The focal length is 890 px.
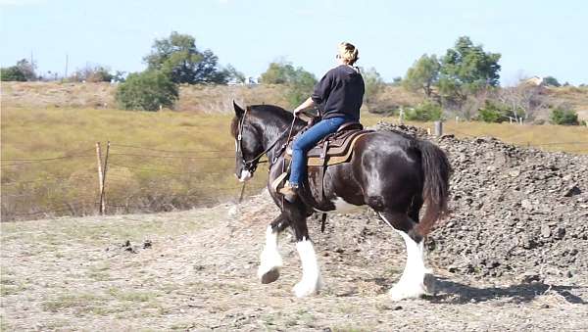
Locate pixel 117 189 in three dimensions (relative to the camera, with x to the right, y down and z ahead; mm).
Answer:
(-4851, 645, 24328)

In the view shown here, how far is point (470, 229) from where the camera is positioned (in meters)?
11.4

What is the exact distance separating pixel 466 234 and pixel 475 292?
1810mm

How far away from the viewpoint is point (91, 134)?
34.5 m

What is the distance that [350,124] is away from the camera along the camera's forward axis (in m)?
9.27

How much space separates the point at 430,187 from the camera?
28.0 ft

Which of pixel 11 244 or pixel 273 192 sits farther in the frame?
pixel 11 244

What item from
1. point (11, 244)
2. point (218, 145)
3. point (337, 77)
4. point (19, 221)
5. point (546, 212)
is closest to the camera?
point (337, 77)

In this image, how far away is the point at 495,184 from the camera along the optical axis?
12.5 metres

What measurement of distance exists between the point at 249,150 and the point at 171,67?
213 ft

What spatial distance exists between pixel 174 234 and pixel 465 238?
232 inches

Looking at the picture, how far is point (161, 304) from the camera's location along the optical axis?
9.05 metres

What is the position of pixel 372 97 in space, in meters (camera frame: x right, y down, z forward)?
(6.63, -5.76, 74.50)

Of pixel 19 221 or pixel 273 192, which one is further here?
pixel 19 221

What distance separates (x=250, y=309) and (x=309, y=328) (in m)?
0.96

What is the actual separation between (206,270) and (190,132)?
84.9 ft

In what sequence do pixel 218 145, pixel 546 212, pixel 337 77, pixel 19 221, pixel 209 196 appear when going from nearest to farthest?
pixel 337 77 < pixel 546 212 < pixel 19 221 < pixel 209 196 < pixel 218 145

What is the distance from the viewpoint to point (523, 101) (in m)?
65.1

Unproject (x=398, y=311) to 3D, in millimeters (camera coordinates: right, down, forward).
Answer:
(984, 1377, 8367)

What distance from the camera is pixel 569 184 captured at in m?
12.5

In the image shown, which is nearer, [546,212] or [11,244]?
[546,212]

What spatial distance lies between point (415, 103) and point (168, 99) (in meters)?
25.0

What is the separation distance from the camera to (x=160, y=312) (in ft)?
28.1
